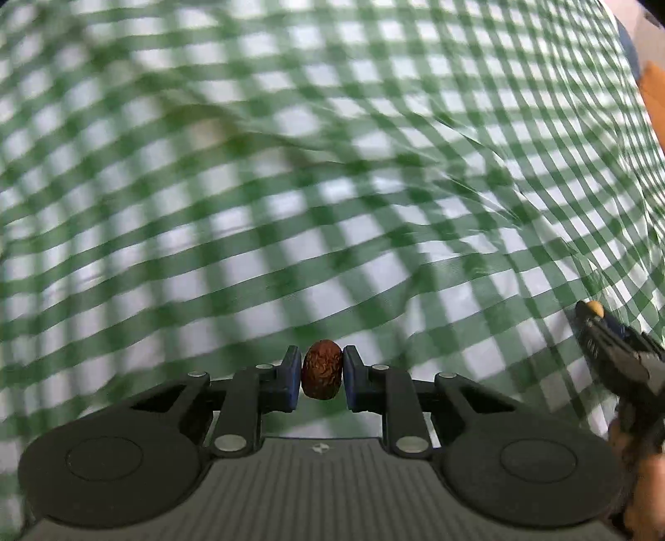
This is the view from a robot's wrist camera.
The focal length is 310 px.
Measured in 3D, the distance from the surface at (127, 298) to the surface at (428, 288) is 11.5 inches.
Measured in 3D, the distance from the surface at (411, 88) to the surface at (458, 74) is 3.6 inches.
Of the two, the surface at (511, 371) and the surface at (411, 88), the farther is the surface at (411, 88).
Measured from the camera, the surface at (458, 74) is 13.7 inches away.
